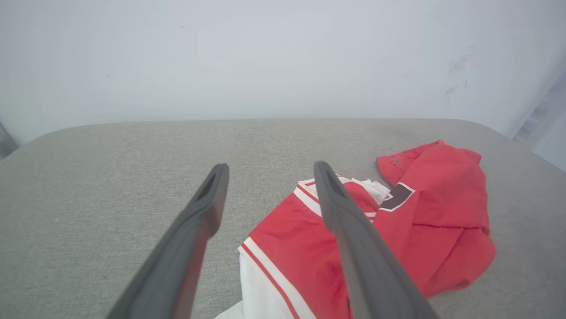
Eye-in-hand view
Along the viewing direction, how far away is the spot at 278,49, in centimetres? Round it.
It's about 58 centimetres away.
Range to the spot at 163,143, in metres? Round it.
Approximately 0.38 metres.
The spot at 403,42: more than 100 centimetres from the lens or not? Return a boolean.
False
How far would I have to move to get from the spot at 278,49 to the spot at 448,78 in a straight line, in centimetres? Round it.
Roughly 59 centimetres in a straight line.
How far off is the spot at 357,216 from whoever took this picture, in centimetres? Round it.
It's 7 centimetres away.
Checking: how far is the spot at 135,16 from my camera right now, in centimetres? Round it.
It's 48 centimetres away.
